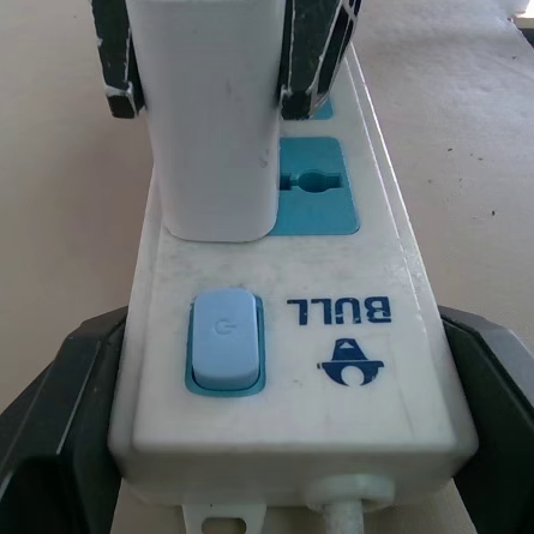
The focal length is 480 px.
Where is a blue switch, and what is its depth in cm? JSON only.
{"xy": [226, 342], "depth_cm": 7.9}
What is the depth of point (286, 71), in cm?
7.0
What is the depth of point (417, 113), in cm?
17.3
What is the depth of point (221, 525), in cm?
8.9
